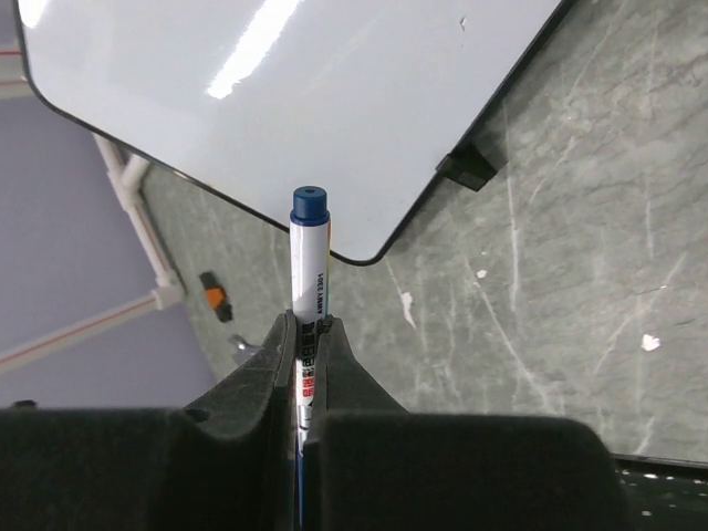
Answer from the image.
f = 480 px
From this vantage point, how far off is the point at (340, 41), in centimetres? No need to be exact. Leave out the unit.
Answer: 26
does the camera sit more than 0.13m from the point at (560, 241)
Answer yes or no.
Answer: yes
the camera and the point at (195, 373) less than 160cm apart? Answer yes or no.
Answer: yes
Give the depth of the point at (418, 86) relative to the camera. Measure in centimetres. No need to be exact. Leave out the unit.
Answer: 27
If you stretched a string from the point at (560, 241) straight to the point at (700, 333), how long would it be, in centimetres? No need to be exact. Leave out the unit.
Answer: 8
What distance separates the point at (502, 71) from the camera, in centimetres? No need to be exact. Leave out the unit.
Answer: 25
